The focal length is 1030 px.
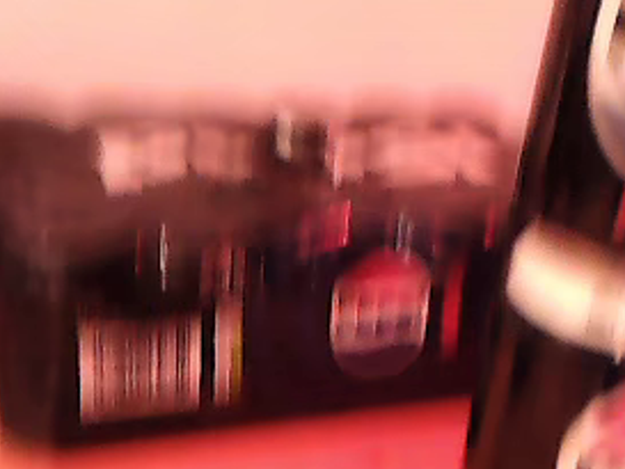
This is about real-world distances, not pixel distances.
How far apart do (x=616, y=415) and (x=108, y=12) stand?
0.570 meters

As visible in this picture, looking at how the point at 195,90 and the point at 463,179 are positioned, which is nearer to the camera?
the point at 463,179

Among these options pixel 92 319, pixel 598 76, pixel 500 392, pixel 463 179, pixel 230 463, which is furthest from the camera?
pixel 463 179

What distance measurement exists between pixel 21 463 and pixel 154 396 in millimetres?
75

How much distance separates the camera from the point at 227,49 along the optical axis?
77.6cm

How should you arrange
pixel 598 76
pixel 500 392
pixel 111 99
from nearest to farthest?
pixel 598 76 → pixel 500 392 → pixel 111 99

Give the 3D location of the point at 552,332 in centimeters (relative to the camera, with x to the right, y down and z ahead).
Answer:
(5.8, 2.4, 24.6)

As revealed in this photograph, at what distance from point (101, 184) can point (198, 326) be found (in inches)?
4.10

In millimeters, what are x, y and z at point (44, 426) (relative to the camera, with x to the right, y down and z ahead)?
(-132, 95, 515)

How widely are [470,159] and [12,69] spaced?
314 mm

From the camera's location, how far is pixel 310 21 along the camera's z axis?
0.790 metres

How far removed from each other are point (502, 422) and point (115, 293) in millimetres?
276

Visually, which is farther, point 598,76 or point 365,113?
point 365,113

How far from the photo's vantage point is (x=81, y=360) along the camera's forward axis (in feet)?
1.654

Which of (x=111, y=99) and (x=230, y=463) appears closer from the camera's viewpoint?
(x=230, y=463)

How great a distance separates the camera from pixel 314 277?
541mm

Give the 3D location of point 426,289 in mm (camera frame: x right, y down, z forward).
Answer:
(63, 30, 568)

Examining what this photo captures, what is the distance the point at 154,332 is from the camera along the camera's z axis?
1.689 ft

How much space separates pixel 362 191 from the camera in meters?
0.608

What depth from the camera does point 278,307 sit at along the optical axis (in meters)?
0.537

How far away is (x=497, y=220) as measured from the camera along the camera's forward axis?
1.914 feet

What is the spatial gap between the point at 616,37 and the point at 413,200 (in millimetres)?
382

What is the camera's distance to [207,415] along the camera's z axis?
0.543 metres
